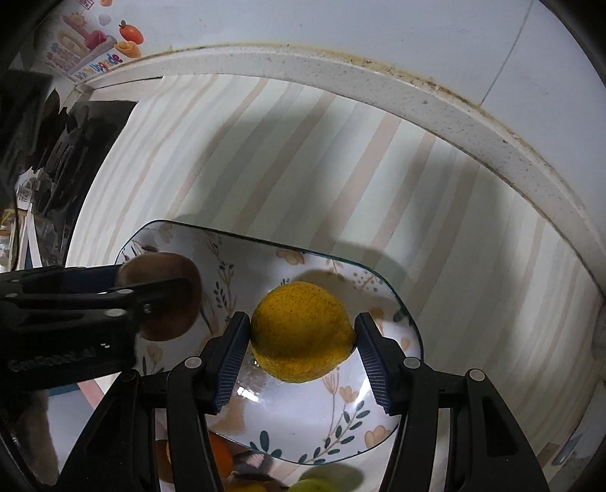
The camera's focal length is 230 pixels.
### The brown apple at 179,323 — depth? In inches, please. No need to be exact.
5 in

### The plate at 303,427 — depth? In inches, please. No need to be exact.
6 in

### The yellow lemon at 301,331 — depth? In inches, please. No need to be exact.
4 in

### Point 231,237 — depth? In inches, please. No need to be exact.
6 in

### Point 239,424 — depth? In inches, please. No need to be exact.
6 in

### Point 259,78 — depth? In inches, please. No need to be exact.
8 in

